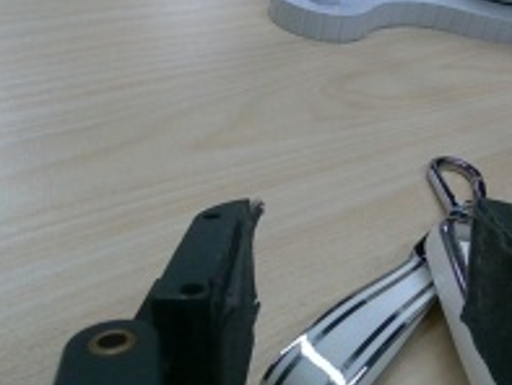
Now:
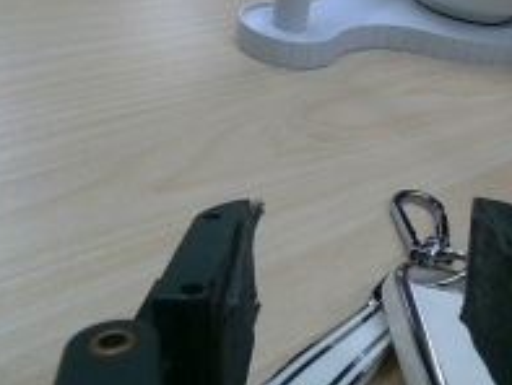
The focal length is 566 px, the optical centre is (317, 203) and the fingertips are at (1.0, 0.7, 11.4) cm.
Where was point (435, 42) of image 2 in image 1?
[467, 21]
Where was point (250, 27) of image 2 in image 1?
out of view
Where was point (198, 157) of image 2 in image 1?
[235, 119]
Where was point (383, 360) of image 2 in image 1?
[427, 312]
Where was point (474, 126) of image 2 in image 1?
[508, 101]
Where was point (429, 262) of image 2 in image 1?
[470, 223]
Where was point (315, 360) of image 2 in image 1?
[357, 310]
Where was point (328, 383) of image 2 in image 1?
[372, 332]
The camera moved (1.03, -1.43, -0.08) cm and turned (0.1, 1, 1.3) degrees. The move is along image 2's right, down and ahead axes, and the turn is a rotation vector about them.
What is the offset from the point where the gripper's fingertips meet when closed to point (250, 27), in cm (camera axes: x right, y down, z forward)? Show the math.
Match in image 1: out of view, so can't triangulate
Depth ≈ 30.8 cm
Right of the camera = (x − centre x) × depth ÷ focal length = (250 − 317) × 30.8 ÷ 566 = -3.6 cm
Down from the camera = (y − centre y) × depth ÷ focal length = (27 − 203) × 30.8 ÷ 566 = -9.6 cm
From the fingertips = (right, down, depth) − fingertips = (-3.6, -9.6, 30.8) − (1.0, 0.7, 11.4) = (-4.6, -10.3, 19.4) cm
Between the fingers? no
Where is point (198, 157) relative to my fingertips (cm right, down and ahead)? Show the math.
Match in image 1: (235, 119)
Lens distortion: small
Without the rotation = (235, 119) rotated by (-0.1, -1, -1.3) degrees = (223, 122)
Disparity in y = 122 − 157 = -35 px
Pixels from centre = 122 − 203 = -81 px
Depth = (focal length × move down − pixels from centre × move ahead) ÷ disparity = (566 × (-1.43) − (-81) × (-0.08)) ÷ (-35) = (-809.38 − 6.48) ÷ (-35) = -815.86 ÷ (-35) = 23.3 cm
Right of the camera = (x − centre x) × depth ÷ focal length = (198 − 317) × 23.3 ÷ 566 = -4.9 cm
Down from the camera = (y − centre y) × depth ÷ focal length = (157 − 203) × 23.3 ÷ 566 = -1.9 cm
From the fingertips = (right, down, depth) − fingertips = (-4.9, -1.9, 23.3) − (1.0, 0.7, 11.4) = (-5.9, -2.6, 11.9) cm
Between the fingers? no
